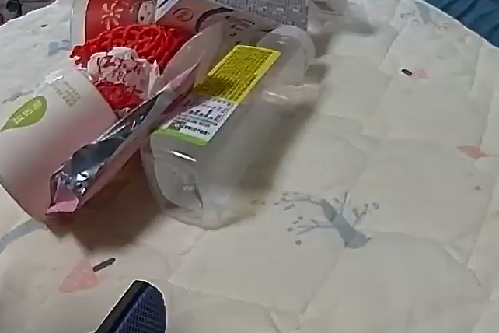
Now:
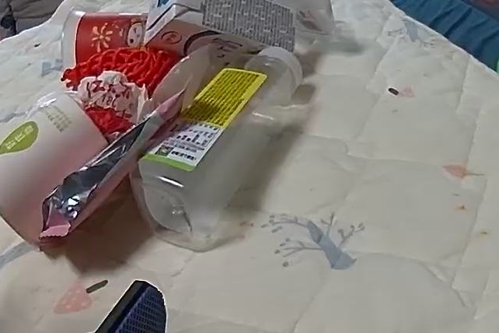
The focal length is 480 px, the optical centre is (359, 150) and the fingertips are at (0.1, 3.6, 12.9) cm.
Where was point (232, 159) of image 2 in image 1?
[244, 137]
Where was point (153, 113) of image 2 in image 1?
[165, 87]
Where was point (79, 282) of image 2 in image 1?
[86, 260]
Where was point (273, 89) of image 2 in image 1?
[286, 68]
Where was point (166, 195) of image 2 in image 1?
[178, 170]
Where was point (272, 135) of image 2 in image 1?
[284, 114]
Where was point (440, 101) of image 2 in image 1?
[453, 83]
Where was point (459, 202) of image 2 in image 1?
[474, 182]
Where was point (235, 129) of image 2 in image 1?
[248, 107]
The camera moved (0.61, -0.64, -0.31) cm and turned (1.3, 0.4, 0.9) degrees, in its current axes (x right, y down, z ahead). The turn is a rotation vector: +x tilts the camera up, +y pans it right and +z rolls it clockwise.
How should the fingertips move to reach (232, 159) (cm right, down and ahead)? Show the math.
In image 1: (244, 137)
Lens distortion: too large to triangulate
Estimated depth ≈ 28.2 cm
Right of the camera = (x − centre x) × depth ÷ focal length = (232 − 359) × 28.2 ÷ 480 = -7.5 cm
Down from the camera = (y − centre y) × depth ÷ focal length = (159 − 150) × 28.2 ÷ 480 = 0.5 cm
From the fingertips = (right, down, depth) − fingertips = (-7.5, 0.5, 28.2) − (0.1, 3.6, 12.9) = (-7.6, -3.1, 15.3) cm
Between the fingers? no
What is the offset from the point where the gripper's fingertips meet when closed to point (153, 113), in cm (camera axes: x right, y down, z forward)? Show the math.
In image 1: (165, 87)
Lens distortion: too large to triangulate
Estimated depth ≈ 24.0 cm
Right of the camera ≈ -11.1 cm
Down from the camera ≈ -2.0 cm
From the fingertips = (right, down, depth) − fingertips = (-11.1, -2.0, 24.0) − (0.1, 3.6, 12.9) = (-11.2, -5.6, 11.1) cm
Between the fingers? no
